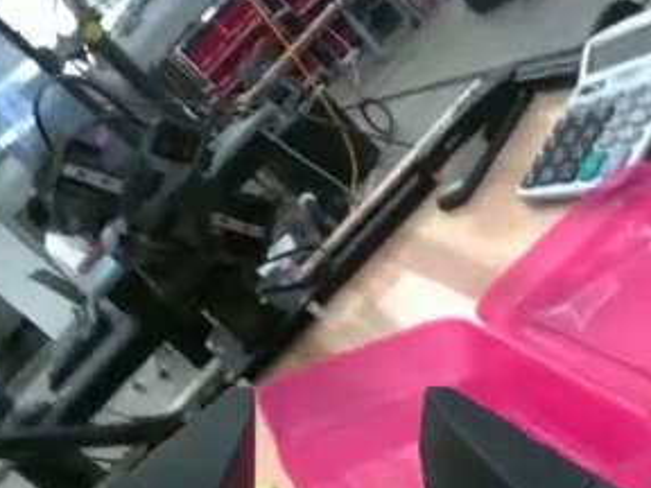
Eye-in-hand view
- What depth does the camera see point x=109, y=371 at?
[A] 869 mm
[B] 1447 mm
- [A]
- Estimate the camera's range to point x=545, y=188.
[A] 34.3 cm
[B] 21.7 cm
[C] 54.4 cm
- [C]
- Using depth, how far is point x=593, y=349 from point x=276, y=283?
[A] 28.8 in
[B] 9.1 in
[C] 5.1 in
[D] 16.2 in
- [D]
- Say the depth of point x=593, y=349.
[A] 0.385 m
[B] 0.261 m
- [A]
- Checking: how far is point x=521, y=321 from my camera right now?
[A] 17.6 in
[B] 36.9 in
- [A]
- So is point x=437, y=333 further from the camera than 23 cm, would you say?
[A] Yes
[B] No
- [A]
